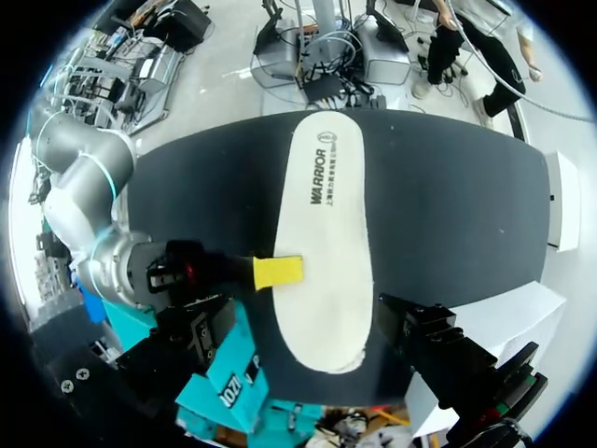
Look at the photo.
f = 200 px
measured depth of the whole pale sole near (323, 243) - 157 millimetres.
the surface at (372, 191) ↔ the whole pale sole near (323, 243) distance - 174 millimetres.
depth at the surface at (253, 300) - 353 millimetres.
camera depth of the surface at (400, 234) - 289 millimetres.
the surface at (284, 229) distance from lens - 162 millimetres.
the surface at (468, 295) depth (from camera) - 273 millimetres.
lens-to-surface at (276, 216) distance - 321 millimetres.
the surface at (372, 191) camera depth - 289 millimetres.
